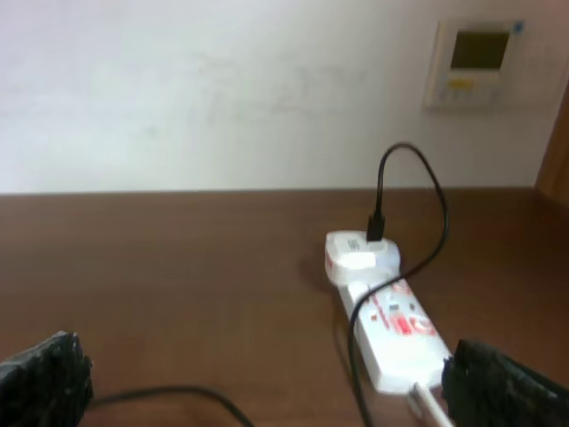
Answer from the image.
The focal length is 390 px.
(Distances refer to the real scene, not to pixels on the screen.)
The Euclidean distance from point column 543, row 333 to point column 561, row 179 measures 39.6 cm.
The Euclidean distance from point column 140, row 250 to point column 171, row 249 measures 3.7 cm.
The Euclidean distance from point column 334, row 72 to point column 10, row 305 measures 49.4 cm.
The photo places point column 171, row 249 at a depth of 46.5 cm.
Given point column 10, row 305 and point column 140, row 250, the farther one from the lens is point column 140, row 250.
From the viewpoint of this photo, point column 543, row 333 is 36.7 cm away.
